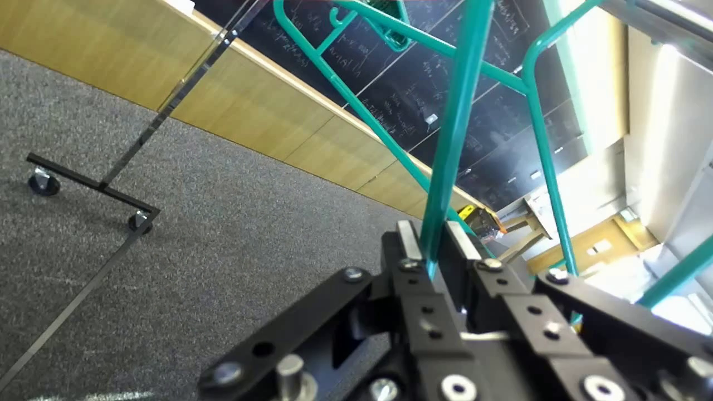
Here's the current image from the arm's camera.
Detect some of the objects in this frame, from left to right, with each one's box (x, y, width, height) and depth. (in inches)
- black metal rolling stand: [26, 0, 240, 231], 57.6 in
- blackboard: [241, 0, 345, 209], 119.5 in

